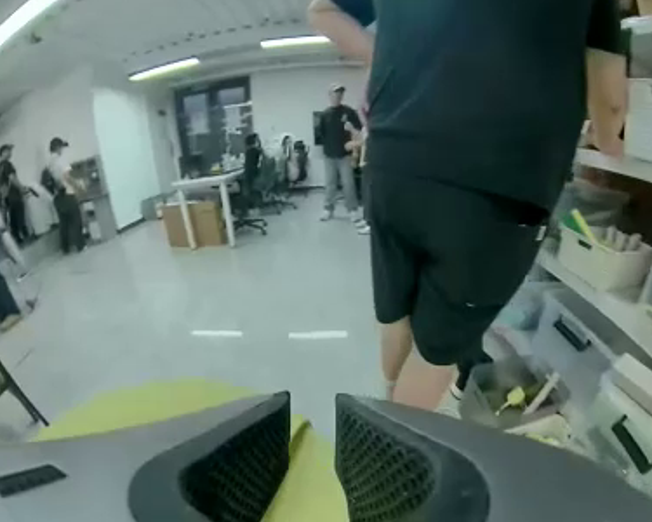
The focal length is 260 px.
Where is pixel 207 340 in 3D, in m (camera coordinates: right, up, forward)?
(-0.693, -0.465, 1.417)

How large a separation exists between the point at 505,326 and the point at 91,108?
5223mm

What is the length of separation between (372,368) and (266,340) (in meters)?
0.605

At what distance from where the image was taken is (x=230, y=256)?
97.88 inches

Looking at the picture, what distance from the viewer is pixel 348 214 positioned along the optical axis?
3609 millimetres

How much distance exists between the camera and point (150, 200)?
13.348 ft

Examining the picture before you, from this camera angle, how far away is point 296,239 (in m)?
2.853

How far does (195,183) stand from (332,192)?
172.8cm

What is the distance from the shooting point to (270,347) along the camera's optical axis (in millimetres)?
1377

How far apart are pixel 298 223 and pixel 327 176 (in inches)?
28.69

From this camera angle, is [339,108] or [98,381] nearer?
[98,381]

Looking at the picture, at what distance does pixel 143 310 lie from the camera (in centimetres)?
168.0

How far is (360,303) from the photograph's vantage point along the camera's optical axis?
5.651ft

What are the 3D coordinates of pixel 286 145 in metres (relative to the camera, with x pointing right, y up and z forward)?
(-0.590, 1.742, 3.742)

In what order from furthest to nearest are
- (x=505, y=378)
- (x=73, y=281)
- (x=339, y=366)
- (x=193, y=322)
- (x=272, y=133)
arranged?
(x=272, y=133) → (x=73, y=281) → (x=193, y=322) → (x=339, y=366) → (x=505, y=378)

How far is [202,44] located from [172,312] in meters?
4.112

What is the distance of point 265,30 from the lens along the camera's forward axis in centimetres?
309.5

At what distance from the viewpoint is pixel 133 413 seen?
0.292m

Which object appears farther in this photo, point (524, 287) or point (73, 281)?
point (73, 281)

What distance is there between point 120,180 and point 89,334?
3.252 meters

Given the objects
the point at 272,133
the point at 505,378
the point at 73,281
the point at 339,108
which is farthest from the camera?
the point at 272,133

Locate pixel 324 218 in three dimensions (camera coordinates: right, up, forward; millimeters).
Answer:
(-22, 567, 3456)

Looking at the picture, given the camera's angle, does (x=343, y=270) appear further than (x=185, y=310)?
Yes
